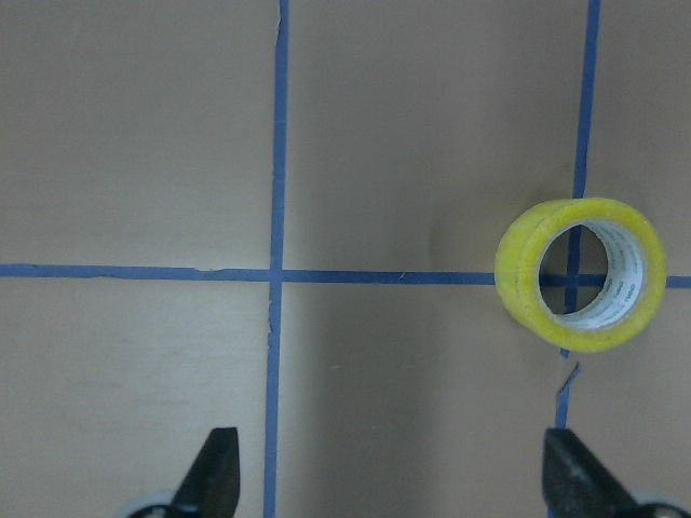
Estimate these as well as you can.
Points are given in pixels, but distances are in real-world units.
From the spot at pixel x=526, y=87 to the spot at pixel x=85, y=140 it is 32.5 cm.
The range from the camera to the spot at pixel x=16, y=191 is 36.4 cm.
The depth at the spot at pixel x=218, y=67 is 36.1 cm.
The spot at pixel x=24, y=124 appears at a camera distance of 36.0 cm.
